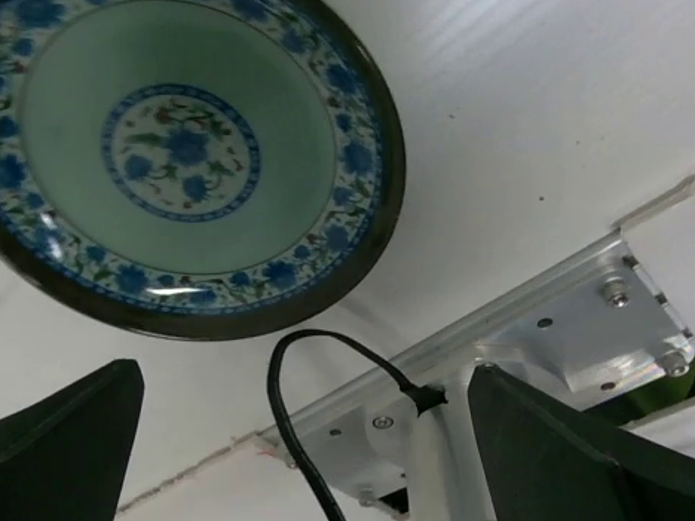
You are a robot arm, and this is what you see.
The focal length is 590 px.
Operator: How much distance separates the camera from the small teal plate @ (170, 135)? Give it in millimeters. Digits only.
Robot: 193
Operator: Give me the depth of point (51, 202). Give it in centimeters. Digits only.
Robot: 20.6
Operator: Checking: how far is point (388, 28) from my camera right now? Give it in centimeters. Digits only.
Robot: 17.5
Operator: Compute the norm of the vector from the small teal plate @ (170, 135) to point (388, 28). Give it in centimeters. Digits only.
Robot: 7.7
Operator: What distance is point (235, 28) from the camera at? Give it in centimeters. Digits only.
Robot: 16.9
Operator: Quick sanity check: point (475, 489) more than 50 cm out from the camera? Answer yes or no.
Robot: no
